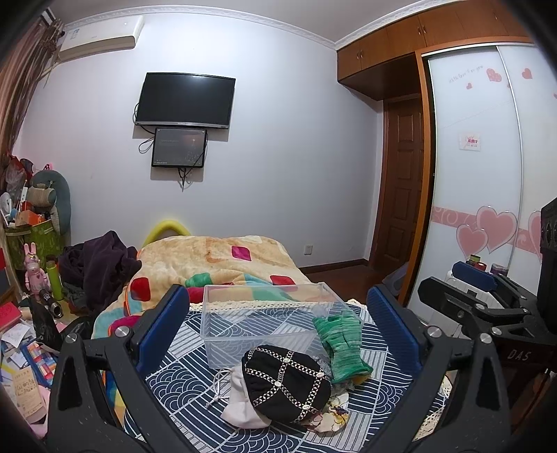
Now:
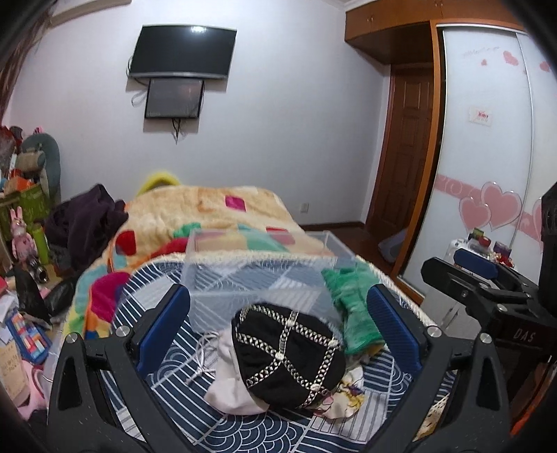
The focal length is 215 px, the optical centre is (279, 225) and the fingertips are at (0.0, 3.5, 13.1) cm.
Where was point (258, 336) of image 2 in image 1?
[262, 369]
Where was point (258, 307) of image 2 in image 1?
[262, 349]
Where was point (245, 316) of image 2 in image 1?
[252, 355]
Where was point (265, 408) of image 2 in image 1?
[268, 423]
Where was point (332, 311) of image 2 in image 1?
[323, 350]
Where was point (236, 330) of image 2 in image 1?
[245, 365]
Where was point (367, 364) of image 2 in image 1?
[352, 391]
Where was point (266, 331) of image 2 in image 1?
[268, 366]
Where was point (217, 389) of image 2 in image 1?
[230, 410]
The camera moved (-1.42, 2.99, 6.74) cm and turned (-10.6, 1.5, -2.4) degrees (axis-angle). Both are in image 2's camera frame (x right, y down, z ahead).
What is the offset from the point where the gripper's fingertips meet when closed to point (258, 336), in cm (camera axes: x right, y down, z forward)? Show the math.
In image 1: (262, 369)
Lens distortion: too large to triangulate
Estimated depth: about 17.4 cm
Right of the camera: about -1.8 cm
Down from the camera: about 9.9 cm
Offset = (right, down, depth) - fingertips = (-1.8, 9.9, 17.4) - (0.0, 3.5, 13.1) = (-1.8, 6.4, 4.3) cm
Between the fingers? no
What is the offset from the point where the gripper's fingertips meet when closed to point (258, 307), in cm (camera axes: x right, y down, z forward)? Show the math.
In image 1: (262, 349)
Lens distortion: too large to triangulate
Estimated depth: about 21.0 cm
Right of the camera: about -2.1 cm
Down from the camera: about 8.5 cm
Offset = (right, down, depth) - fingertips = (-2.1, 8.5, 21.0) - (0.0, 3.5, 13.1) = (-2.1, 5.0, 7.9) cm
Between the fingers? no
